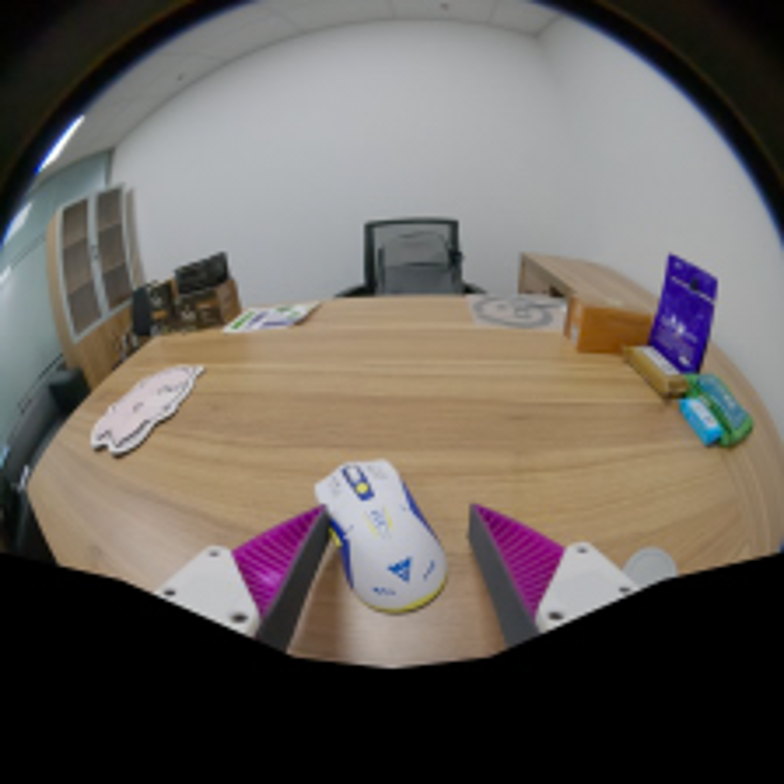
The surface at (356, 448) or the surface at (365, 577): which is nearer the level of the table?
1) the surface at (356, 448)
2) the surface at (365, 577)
1
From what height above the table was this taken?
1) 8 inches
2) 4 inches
1
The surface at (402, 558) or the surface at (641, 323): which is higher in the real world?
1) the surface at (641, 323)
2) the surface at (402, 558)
1
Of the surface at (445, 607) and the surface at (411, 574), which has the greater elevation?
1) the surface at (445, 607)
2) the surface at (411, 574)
2
